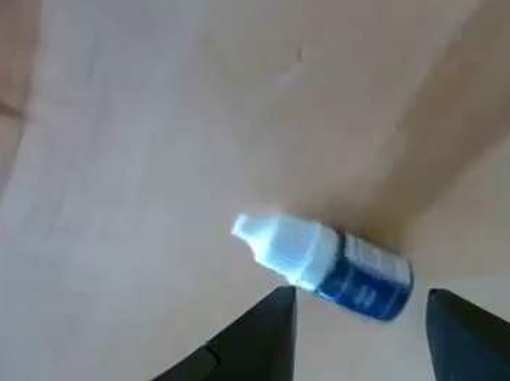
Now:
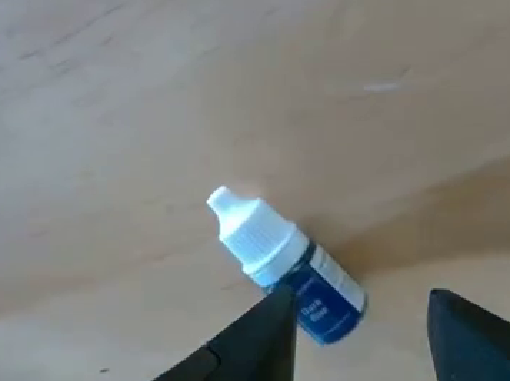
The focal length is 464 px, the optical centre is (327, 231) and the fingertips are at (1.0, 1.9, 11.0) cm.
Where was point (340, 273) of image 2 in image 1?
[377, 253]
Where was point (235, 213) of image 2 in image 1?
[261, 236]
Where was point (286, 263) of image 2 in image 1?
[323, 265]
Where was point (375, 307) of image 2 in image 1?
[421, 270]
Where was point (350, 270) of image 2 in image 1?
[386, 243]
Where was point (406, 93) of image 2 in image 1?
[313, 66]
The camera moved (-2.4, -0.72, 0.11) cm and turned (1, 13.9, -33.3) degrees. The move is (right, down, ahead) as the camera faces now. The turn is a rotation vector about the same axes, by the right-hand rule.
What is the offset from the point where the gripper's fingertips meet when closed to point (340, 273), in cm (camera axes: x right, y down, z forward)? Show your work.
In image 1: (377, 253)
Lens distortion: small
With the camera's turn undone = (377, 253) rotated by (-1, -13.9, 33.3) degrees = (247, 253)
Disparity in x = 247 - 340 = -93 px
Pixels from centre = 247 - 327 = -80 px
Depth = (focal length * move right - pixels from centre * move ahead) / disparity = (464 * (-2.4) - (-80) * 0.11) / (-93) = (-1113.6 - (-8.8)) / (-93) = -1104.8 / (-93) = 11.9 cm
Right of the camera = (x - centre x) * depth / focal length = (340 - 327) * 11.9 / 464 = 0.3 cm
Down from the camera = (y - centre y) * depth / focal length = (273 - 231) * 11.9 / 464 = 1.1 cm
From the fingertips = (right, down, depth) - fingertips = (0.3, 1.1, 11.9) - (1.0, 1.9, 11.0) = (-0.7, -0.8, 0.9) cm
Between the fingers? maybe
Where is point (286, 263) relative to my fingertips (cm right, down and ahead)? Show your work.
In image 1: (323, 265)
Lens distortion: small
With the camera's turn undone = (323, 265) rotated by (-1, -13.9, 33.3) degrees = (193, 233)
Disparity in x = 193 - 286 = -93 px
Pixels from centre = 193 - 327 = -134 px
Depth = (focal length * move right - pixels from centre * move ahead) / disparity = (464 * (-2.4) - (-134) * 0.11) / (-93) = (-1113.6 - (-14.74)) / (-93) = -1098.86 / (-93) = 11.8 cm
Right of the camera = (x - centre x) * depth / focal length = (286 - 327) * 11.8 / 464 = -1.0 cm
Down from the camera = (y - centre y) * depth / focal length = (263 - 231) * 11.8 / 464 = 0.8 cm
From the fingertips = (right, down, depth) - fingertips = (-1.0, 0.8, 11.8) - (1.0, 1.9, 11.0) = (-2.0, -1.1, 0.8) cm
Between the fingers? maybe
